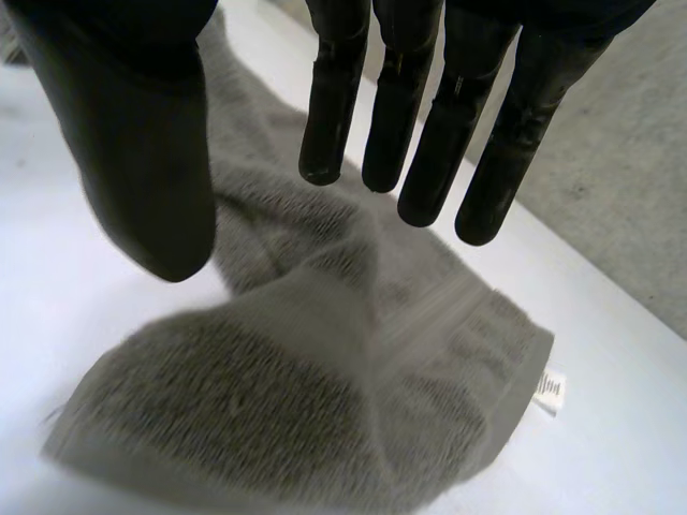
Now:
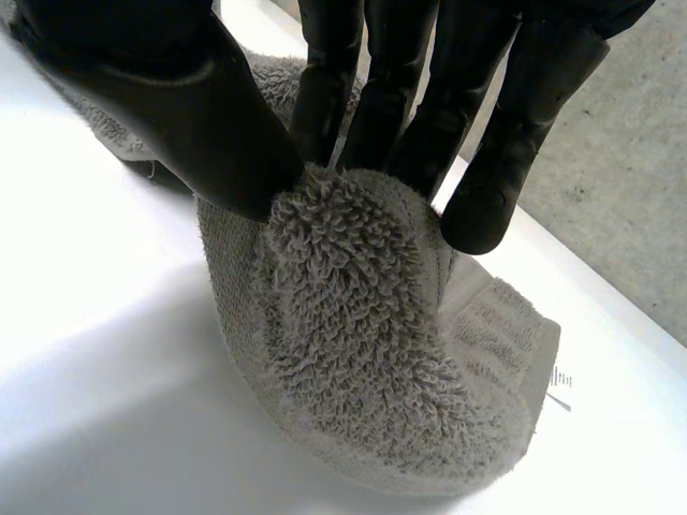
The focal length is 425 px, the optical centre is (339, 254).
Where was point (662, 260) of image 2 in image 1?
[659, 254]
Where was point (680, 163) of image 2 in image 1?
[675, 161]
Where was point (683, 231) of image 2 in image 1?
[678, 227]
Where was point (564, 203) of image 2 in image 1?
[563, 200]
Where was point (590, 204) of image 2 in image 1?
[589, 201]
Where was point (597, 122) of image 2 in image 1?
[595, 122]
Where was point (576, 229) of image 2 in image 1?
[576, 225]
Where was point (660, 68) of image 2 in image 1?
[656, 68]
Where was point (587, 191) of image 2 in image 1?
[586, 189]
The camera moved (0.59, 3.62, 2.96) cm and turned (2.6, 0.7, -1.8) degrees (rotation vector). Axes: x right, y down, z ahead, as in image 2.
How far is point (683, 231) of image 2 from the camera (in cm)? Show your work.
In image 1: (678, 227)
Lens distortion: small
Without the rotation = (678, 227) rotated by (-2.6, -0.7, 1.8) degrees = (670, 257)
Shift in y = 257 - 231 = 26 px
Pixels from centre = 257 - 254 = 3 px
Depth = (focal length * move down - pixels from centre * move ahead) / shift = (425 * 3.62 - 3 * 2.96) / 26 = (1538.5 - 8.88) / 26 = 1529.62 / 26 = 58.8 cm
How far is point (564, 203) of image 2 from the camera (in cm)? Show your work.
In image 1: (563, 200)
Lens distortion: small
Without the rotation = (563, 200) rotated by (-2.6, -0.7, 1.8) degrees = (557, 227)
Shift in y = 227 - 203 = 24 px
Pixels from centre = 227 - 254 = -27 px
Depth = (focal length * move down - pixels from centre * move ahead) / shift = (425 * 3.62 - (-27) * 2.96) / 24 = (1538.5 - (-79.92)) / 24 = 1618.42 / 24 = 67.4 cm
